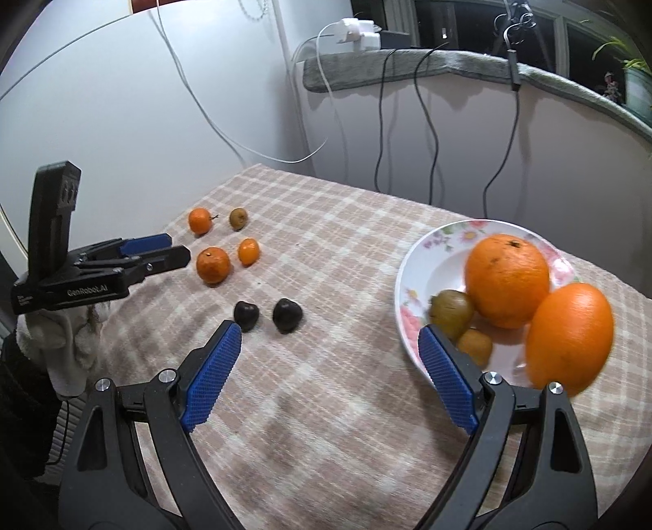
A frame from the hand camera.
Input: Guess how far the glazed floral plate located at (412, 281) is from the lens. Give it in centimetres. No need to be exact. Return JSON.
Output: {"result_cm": 18}
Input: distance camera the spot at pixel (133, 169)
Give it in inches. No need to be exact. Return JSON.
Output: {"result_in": 11}
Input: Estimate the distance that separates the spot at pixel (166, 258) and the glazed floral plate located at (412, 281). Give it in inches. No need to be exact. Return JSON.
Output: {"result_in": 7}
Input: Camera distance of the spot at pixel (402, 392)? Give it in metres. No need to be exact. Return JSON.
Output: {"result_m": 0.15}
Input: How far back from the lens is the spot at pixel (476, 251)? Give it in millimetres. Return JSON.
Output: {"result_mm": 156}
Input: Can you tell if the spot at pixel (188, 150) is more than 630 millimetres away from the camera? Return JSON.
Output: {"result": false}
